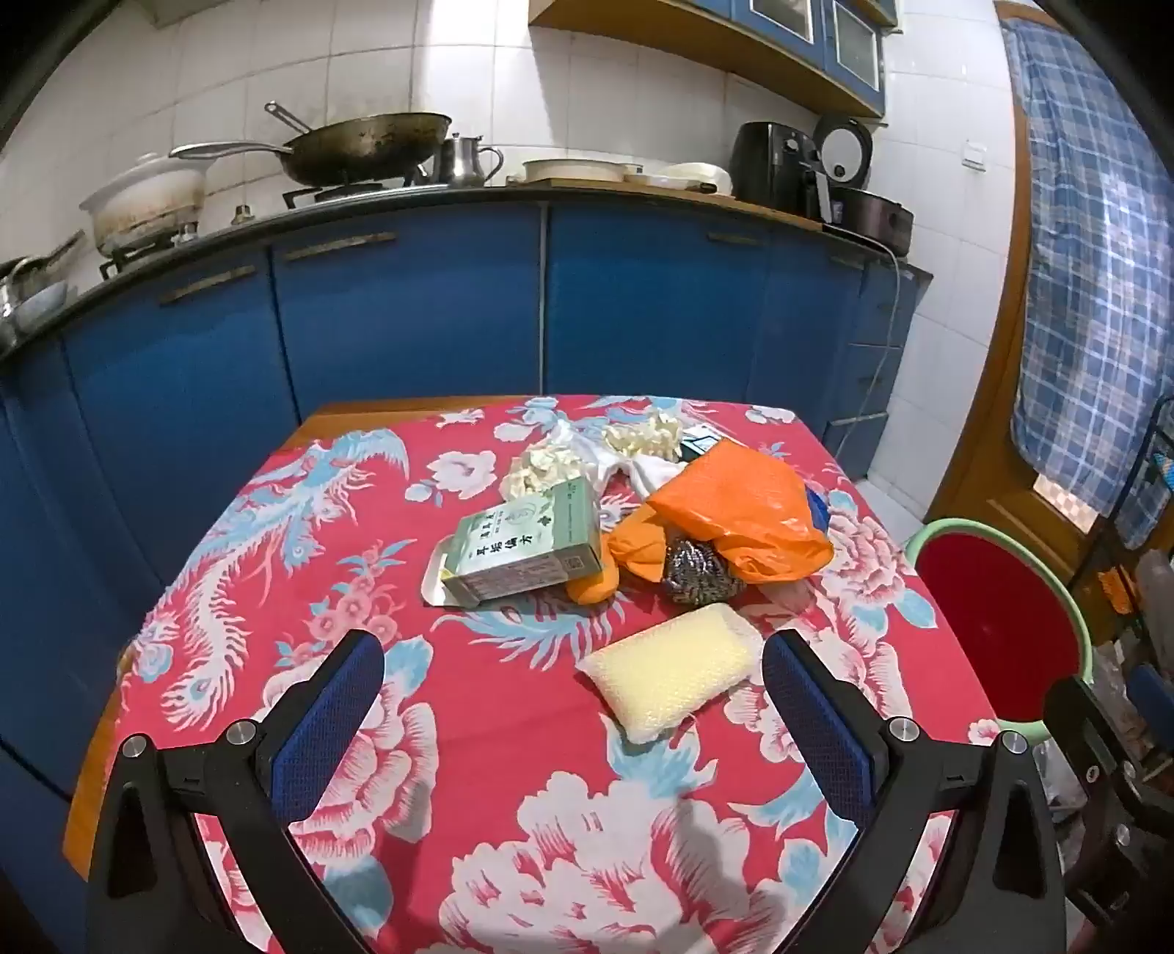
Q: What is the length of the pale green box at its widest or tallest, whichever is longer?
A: 8.9 cm
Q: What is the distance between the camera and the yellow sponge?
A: 20.0 cm
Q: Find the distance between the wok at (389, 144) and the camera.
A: 50.3 cm
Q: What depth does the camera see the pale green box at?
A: 23.3 cm
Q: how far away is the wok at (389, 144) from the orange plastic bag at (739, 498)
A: 73.2 cm
